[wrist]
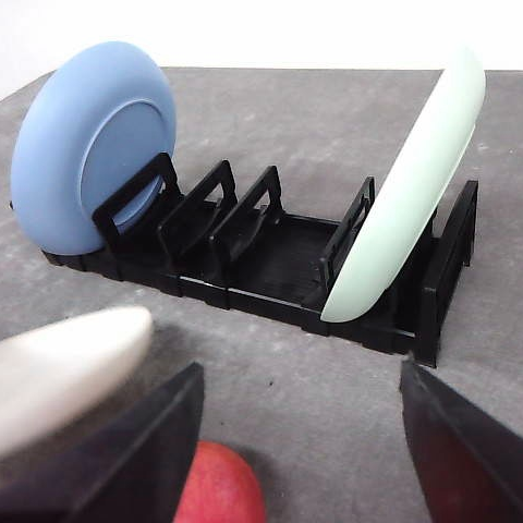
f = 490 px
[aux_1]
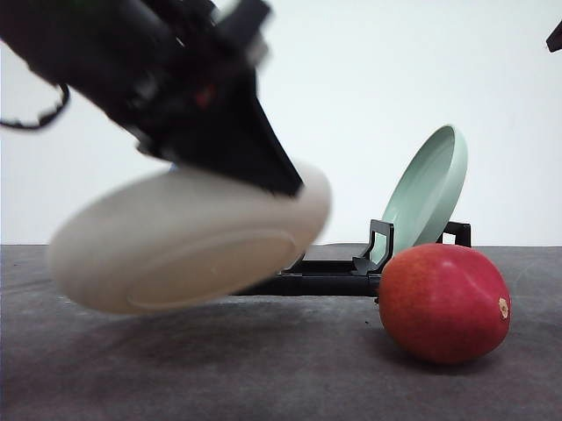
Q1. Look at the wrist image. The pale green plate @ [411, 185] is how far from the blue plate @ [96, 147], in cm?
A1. 28.1 centimeters.

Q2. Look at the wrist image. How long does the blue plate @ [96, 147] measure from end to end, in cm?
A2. 18.2 centimeters.

